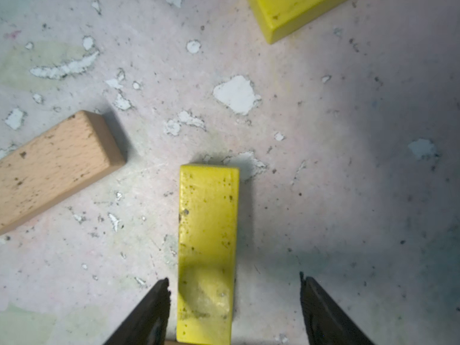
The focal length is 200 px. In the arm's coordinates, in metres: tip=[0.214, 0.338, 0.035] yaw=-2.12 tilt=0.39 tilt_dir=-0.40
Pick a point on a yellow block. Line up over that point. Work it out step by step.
Yellow block: at (208, 183)
Going straight down, the gripper lands at: (231, 277)
Error right in the image ≈ -0.012 m
Error up in the image ≈ 0.045 m
Image right, in the arm's axes = (cos(yaw), sin(yaw)) = (cos(-2.12), sin(-2.12)) = (-0.522, -0.853)
Image up, in the arm's axes = (-sin(yaw), cos(yaw)) = (0.853, -0.522)
Move = error right × image right + error up × image up = -0.012 × (-0.522, -0.853) + 0.045 × (0.853, -0.522) = (0.045, -0.013) m
Target = tip + move = (0.214, 0.338) + (0.045, -0.013) = (0.259, 0.325) m
Distance to move = √(0.045² + (-0.013)²) = 0.047 m
Lined up to begin with (within 0.02 m)? 0.047 ≥ 0.02, so no
